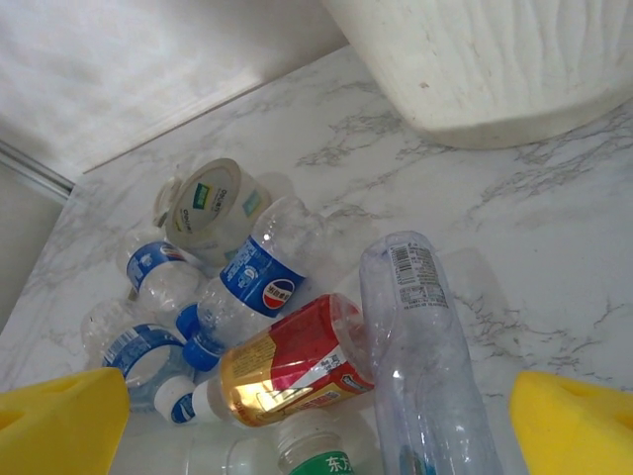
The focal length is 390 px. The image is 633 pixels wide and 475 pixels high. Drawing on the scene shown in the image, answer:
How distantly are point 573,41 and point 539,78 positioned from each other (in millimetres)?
24

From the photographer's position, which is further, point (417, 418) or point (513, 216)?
point (513, 216)

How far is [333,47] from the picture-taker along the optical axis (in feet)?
1.586

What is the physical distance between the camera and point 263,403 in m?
0.238

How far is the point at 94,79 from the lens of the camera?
55.9 cm

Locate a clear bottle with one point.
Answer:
(421,337)

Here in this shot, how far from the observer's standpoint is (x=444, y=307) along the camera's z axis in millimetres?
213

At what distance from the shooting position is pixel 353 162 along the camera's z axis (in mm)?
365

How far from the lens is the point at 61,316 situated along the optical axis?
53.2cm

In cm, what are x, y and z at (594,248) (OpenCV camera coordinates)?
(16.2, 0.5, 22.4)

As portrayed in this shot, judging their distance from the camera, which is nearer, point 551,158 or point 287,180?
point 551,158

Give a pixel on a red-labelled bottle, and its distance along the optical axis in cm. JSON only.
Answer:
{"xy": [292, 360], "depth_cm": 22.8}

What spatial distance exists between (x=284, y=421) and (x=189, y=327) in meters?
0.128

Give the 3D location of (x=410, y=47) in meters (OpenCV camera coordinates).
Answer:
(0.056, -0.114, 0.229)

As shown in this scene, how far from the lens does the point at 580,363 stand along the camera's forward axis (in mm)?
203

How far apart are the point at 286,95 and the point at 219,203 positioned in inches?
6.47

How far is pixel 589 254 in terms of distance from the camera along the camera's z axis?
22.4 cm

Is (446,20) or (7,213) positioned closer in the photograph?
(446,20)

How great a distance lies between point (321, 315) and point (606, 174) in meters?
0.197
